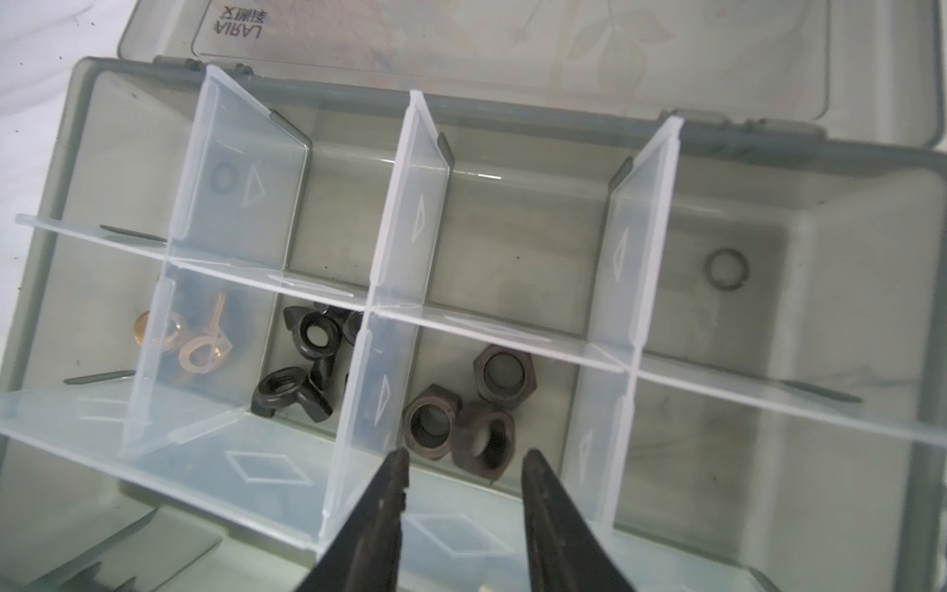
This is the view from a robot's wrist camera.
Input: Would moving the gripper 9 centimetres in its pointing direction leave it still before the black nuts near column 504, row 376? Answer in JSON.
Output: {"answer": false}
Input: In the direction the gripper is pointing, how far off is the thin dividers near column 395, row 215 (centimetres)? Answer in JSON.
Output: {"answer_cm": 3.6}
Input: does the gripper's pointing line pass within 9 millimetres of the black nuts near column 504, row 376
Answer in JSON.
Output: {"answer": false}
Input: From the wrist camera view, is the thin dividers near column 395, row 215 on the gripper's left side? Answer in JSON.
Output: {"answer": true}
